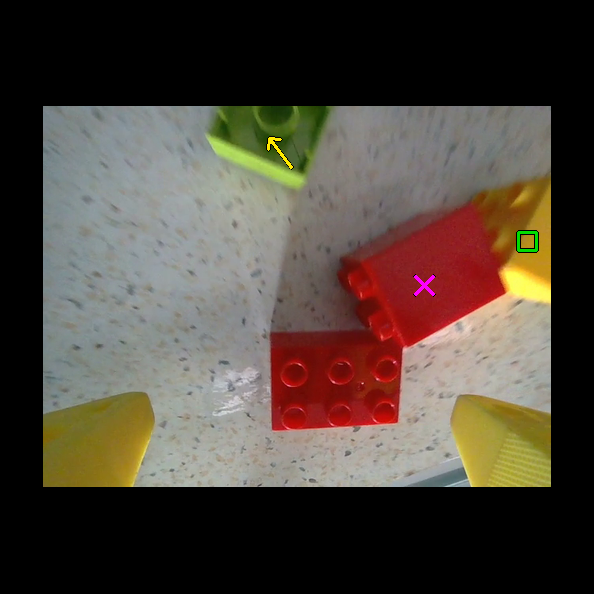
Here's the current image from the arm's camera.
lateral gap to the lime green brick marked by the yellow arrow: left 1.0 cm
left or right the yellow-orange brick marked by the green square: right
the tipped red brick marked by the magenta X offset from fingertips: right 3.8 cm, up 3.3 cm and forward 1.9 cm
